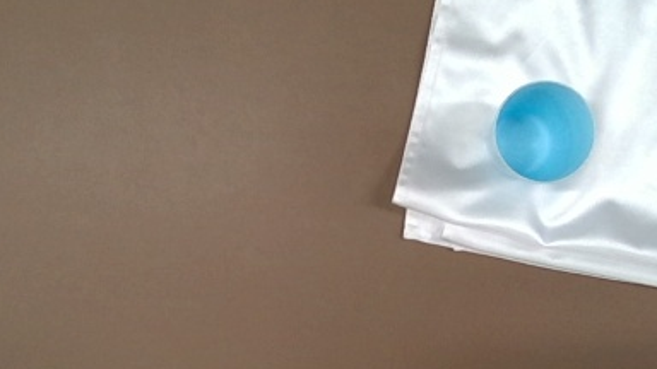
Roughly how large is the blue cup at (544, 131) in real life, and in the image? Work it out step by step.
Real span ≈ 7.4 cm
Edge pixels: (544, 82), (544, 181)
Span in pixels = 181 − 82 = 99 px
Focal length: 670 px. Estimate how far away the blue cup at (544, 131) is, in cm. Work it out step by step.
Distance = focal length × real span ÷ span in pixels = 670 × 7.4 ÷ 99 = 50.1 cm
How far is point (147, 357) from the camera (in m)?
0.608
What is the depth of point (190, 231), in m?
0.594
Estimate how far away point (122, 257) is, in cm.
59.8
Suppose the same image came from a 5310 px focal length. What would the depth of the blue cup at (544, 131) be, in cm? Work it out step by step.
Distance = focal length × real span ÷ span in pixels = 5310 × 7.4 ÷ 99 = 396.9 cm
